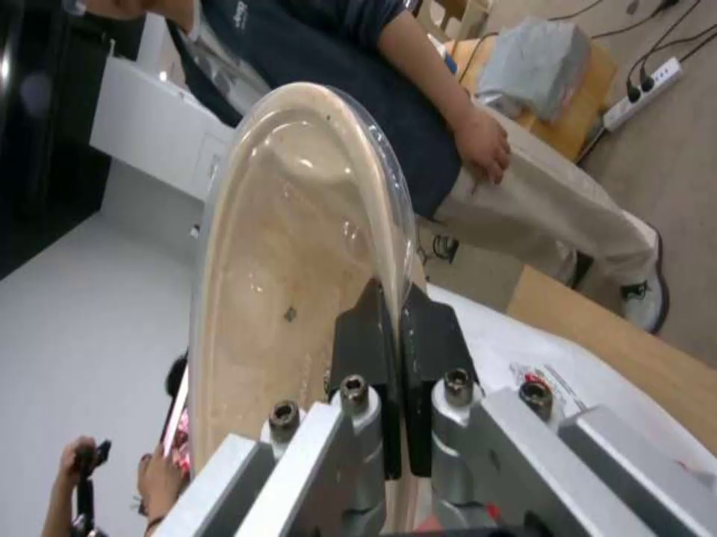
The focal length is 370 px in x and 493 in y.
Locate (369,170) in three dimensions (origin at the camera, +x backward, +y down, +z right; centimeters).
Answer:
(-13.8, -2.9, 0.4)

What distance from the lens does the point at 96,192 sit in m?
4.416

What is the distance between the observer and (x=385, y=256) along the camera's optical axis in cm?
13.3

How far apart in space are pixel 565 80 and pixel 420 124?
746mm

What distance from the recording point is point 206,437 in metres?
0.204

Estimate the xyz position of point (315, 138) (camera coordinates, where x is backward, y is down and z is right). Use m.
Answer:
(-0.162, -0.045, -0.020)

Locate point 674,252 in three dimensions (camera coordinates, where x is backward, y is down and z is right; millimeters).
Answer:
(-1040, -47, 906)

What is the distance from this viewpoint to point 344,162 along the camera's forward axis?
0.156 meters

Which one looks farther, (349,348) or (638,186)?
(638,186)

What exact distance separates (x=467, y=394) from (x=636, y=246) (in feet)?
3.927

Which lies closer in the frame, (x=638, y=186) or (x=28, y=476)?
(x=638, y=186)

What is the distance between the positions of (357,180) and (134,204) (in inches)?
207.68

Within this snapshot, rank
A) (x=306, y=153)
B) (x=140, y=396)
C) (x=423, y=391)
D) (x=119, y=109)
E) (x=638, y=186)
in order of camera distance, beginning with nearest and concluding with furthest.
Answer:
(x=423, y=391), (x=306, y=153), (x=638, y=186), (x=140, y=396), (x=119, y=109)

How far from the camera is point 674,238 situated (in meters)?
1.050

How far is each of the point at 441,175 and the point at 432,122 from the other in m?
0.086

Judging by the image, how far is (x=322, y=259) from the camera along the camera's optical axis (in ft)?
0.610

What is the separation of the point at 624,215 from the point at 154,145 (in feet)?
15.264

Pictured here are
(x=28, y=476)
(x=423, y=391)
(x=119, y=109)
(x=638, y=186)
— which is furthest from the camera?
(x=119, y=109)

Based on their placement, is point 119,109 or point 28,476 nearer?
point 28,476

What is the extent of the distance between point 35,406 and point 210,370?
11.378 feet

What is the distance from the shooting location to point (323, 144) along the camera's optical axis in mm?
162

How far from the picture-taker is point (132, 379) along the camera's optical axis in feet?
10.570

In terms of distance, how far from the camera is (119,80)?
399.9 cm
